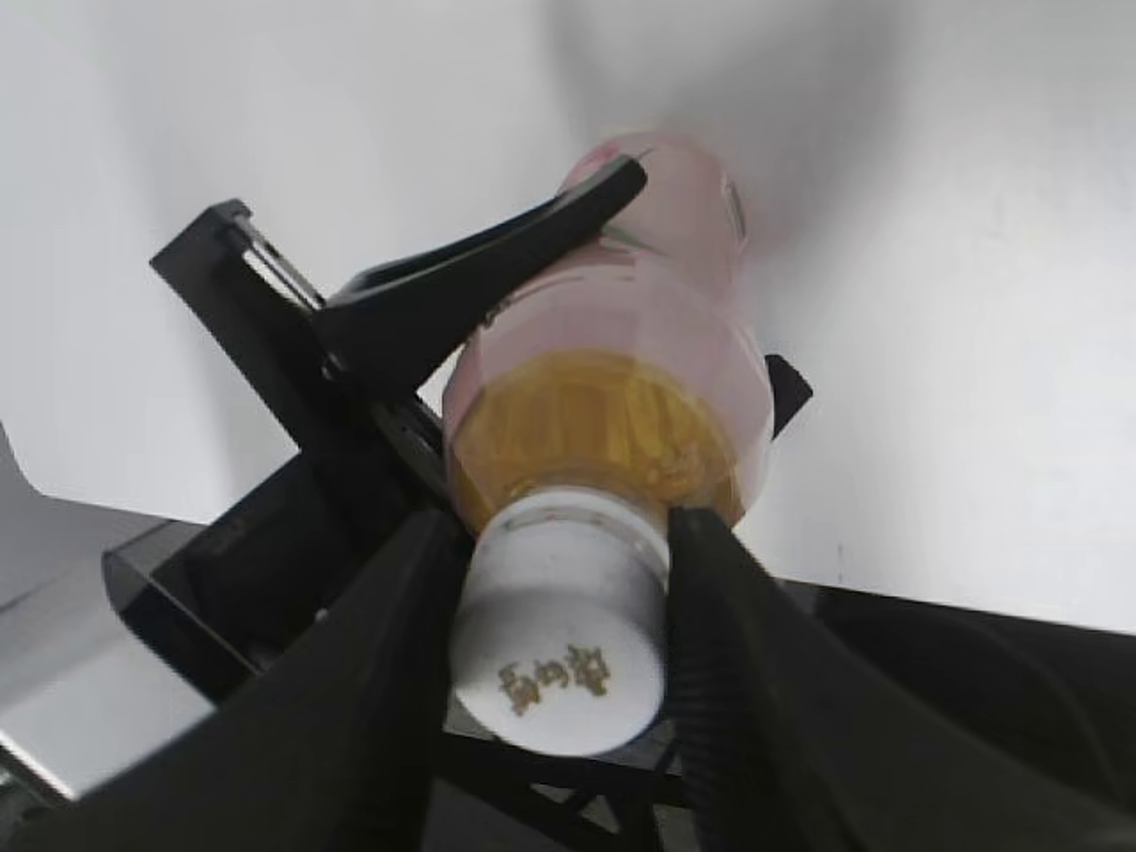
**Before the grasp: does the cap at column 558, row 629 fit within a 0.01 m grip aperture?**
no

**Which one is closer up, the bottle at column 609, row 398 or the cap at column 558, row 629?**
the cap

